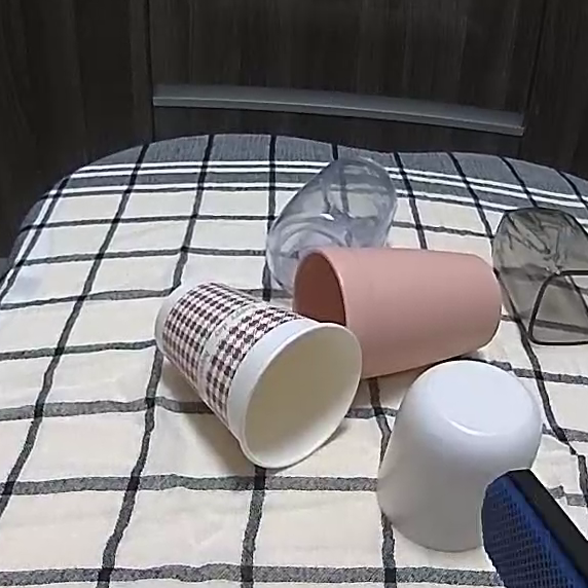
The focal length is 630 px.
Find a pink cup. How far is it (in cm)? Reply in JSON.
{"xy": [398, 308], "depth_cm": 31.0}
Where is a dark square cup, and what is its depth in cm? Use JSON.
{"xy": [558, 271], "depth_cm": 34.1}
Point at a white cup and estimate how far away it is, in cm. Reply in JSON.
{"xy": [454, 453], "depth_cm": 22.9}
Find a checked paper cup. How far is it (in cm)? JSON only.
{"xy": [260, 371], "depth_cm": 25.9}
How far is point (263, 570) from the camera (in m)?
0.246
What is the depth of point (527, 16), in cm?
78.5
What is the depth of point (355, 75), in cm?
88.5
